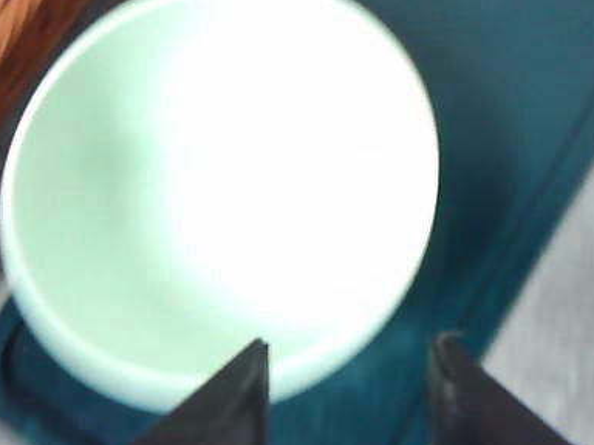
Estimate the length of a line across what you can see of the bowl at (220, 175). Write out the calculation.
Physical span ≈ 13.3 cm
Opposite edges: (0, 209), (437, 168)
Span in the image = √((437 − 0)² + (209 − 168)²) = 439 px
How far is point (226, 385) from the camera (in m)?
0.105
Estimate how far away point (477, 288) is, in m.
0.245
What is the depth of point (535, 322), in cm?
24.3
